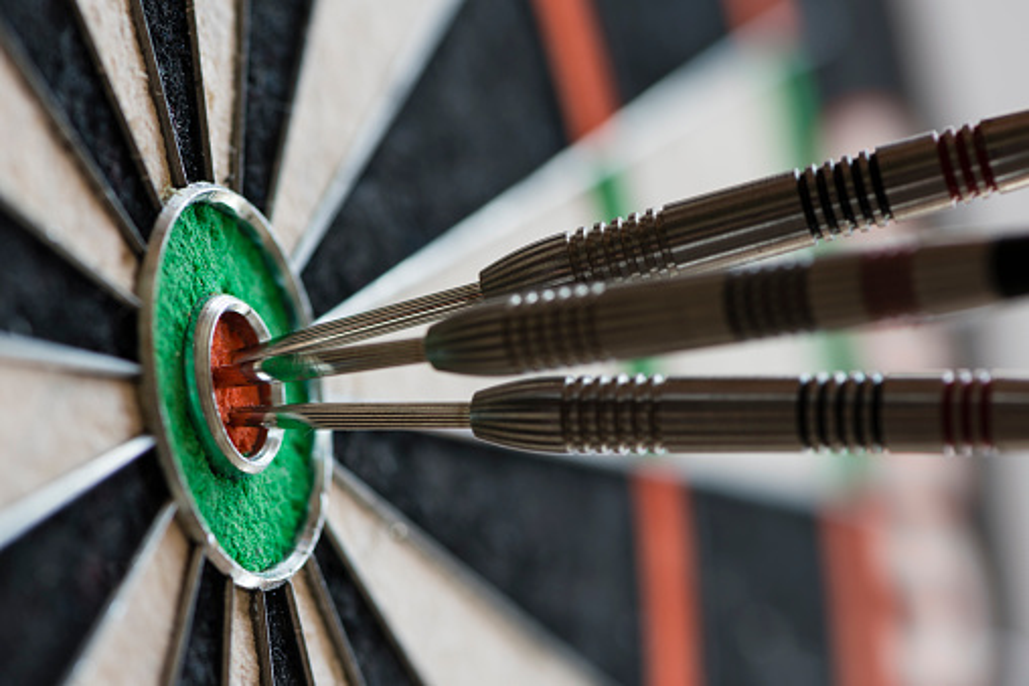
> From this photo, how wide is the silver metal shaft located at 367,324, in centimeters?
I'd say 0.2 cm.
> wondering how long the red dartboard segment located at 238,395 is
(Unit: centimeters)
It's about 1.2 cm long.
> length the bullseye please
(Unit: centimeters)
1.5 cm or so.
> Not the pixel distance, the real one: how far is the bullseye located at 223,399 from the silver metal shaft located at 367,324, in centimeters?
Estimated: 1.4 cm.
